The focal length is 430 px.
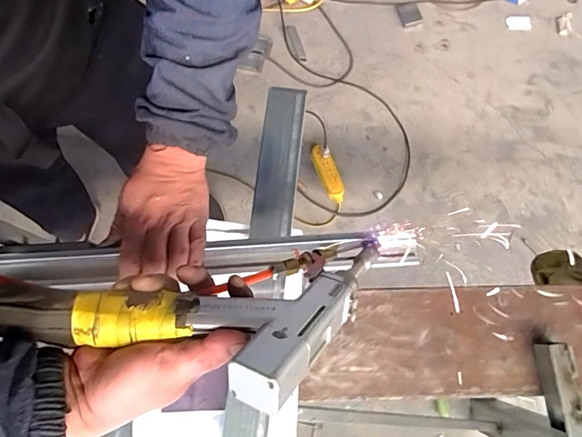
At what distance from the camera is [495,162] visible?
1352 millimetres

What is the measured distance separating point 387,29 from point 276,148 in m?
1.04

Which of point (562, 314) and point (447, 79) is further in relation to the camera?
point (447, 79)

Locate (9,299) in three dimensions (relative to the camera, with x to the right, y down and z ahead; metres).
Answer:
(-0.210, 0.060, 0.318)

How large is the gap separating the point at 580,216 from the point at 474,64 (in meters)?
0.59

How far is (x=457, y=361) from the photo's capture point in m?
0.58

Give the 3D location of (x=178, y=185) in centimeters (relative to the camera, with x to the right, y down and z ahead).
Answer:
(-12.4, -3.7, 46.8)

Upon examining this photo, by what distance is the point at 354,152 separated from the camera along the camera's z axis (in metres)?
1.35

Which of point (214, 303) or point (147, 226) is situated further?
point (147, 226)

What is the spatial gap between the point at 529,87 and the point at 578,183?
1.151 feet

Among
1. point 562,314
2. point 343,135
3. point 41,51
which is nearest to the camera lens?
point 41,51

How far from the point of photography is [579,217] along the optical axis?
4.220 feet

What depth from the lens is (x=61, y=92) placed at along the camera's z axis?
489 mm

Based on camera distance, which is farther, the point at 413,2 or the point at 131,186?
the point at 413,2

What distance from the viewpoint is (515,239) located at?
1285 millimetres

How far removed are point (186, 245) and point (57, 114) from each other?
0.26 metres

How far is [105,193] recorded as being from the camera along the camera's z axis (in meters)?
1.31

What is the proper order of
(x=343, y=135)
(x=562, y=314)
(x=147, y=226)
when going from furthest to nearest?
(x=343, y=135) > (x=562, y=314) > (x=147, y=226)

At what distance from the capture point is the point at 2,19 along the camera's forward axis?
0.30 m

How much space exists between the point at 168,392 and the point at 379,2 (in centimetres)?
151.4

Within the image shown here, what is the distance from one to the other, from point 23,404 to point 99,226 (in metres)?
1.07

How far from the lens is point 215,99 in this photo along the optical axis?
44.0cm

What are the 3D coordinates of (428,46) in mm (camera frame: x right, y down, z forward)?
(465, -579, 1438)
